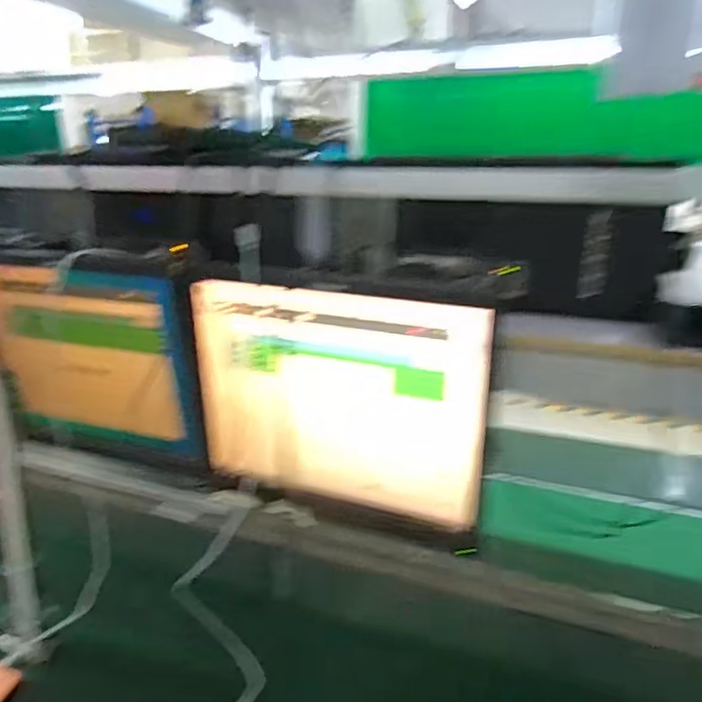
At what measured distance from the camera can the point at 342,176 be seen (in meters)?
0.708

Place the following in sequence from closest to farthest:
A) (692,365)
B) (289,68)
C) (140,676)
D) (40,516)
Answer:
(692,365) < (140,676) < (40,516) < (289,68)

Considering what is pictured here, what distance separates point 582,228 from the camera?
667mm

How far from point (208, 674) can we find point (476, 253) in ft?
2.276

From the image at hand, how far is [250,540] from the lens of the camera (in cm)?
98.4

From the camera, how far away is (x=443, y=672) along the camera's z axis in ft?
3.081

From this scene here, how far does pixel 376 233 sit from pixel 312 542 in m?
0.575

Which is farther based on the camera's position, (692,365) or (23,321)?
(23,321)

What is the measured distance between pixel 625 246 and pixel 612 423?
0.645 ft

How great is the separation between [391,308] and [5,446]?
72.4 centimetres

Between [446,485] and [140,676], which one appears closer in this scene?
[446,485]

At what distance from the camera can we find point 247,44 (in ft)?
5.105

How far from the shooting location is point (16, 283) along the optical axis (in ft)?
2.549

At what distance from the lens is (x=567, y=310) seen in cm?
69.0

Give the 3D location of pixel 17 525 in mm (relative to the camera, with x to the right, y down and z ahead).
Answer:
(-577, 302, 1007)

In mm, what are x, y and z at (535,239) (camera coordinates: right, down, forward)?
(218, -132, 695)

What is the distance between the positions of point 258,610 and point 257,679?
4.30 inches

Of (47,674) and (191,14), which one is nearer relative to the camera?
(47,674)

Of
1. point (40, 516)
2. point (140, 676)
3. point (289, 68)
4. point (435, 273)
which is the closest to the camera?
point (435, 273)

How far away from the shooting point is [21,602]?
1.049 m

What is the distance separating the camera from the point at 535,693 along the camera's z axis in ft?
2.996

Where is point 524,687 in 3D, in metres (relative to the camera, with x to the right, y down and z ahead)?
(0.268, 0.519, 0.923)

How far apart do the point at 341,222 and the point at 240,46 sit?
107.8 centimetres
